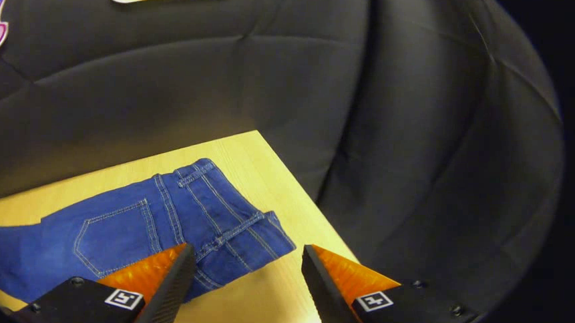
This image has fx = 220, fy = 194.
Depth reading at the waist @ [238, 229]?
approx. 22.0 centimetres
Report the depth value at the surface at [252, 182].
approx. 32.2 centimetres
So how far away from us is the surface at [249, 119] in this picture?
approx. 41.3 centimetres
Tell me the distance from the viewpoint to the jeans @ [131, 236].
approx. 18.2 centimetres
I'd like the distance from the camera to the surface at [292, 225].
approx. 27.4 centimetres
